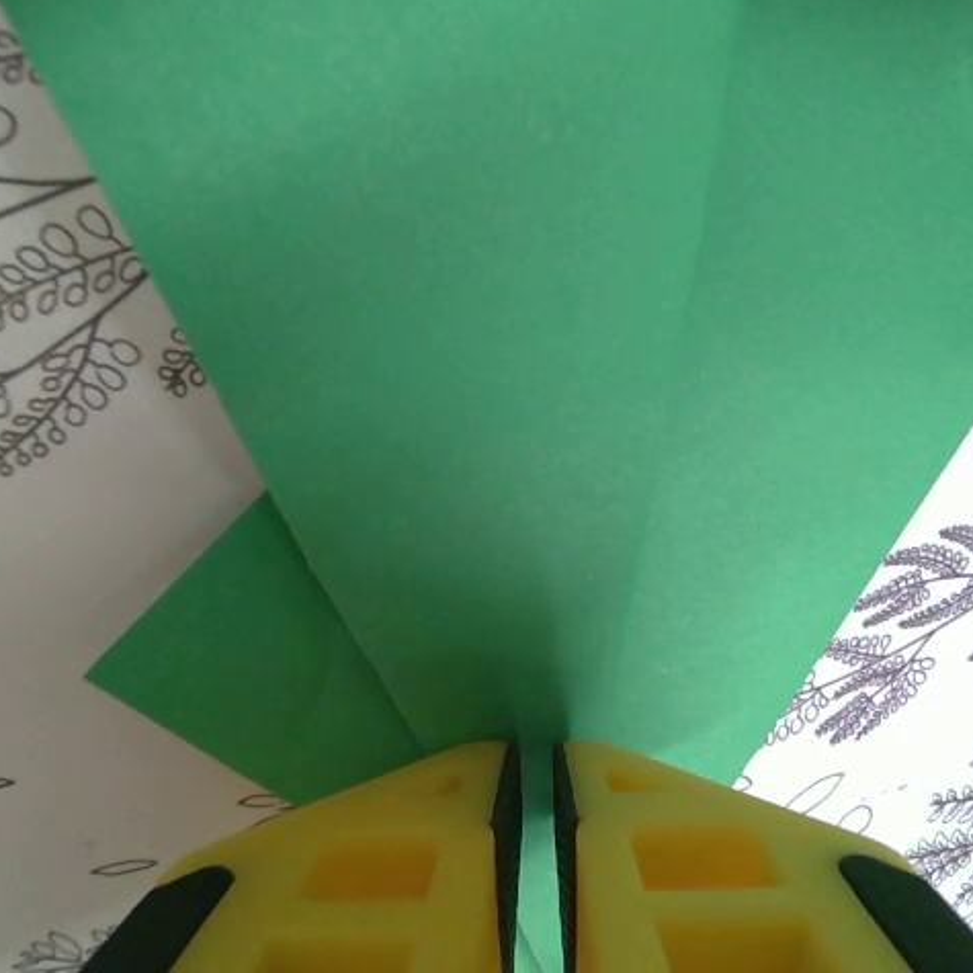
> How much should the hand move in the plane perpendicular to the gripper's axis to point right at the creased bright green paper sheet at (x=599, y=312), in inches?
right 0.2; up 2.1
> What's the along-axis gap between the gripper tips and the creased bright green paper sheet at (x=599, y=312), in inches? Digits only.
0.4
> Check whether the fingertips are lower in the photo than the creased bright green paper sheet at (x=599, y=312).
yes
